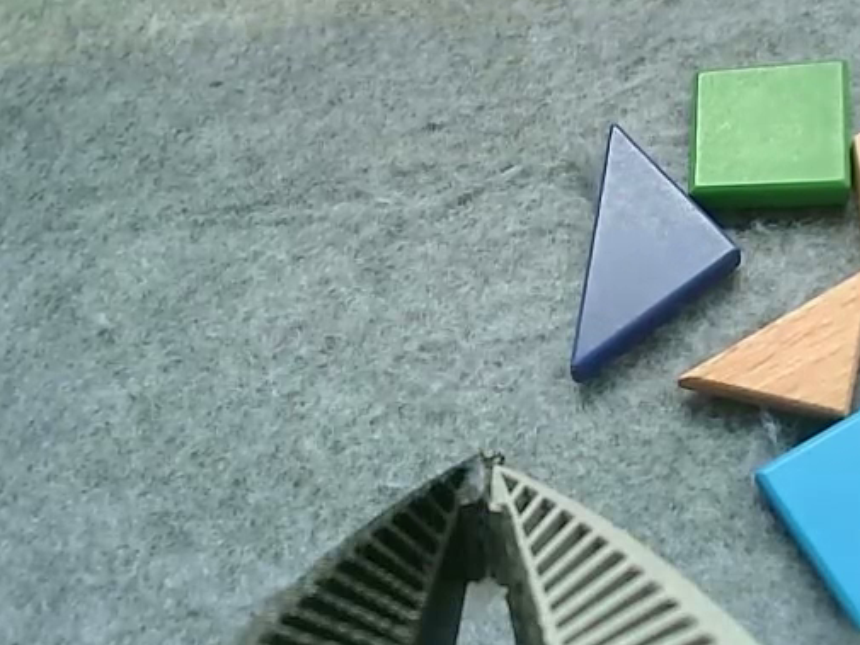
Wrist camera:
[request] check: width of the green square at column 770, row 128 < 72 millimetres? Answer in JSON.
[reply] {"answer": true}
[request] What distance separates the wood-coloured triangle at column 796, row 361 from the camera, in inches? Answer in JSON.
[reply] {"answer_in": 6.1}
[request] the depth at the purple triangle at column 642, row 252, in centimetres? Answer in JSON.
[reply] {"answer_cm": 17.3}
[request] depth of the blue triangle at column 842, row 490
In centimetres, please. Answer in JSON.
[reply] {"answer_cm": 14.6}
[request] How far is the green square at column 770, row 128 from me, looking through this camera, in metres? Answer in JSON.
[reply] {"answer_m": 0.175}
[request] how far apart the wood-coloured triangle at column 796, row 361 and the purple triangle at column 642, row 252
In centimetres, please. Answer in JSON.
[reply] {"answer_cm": 4.1}
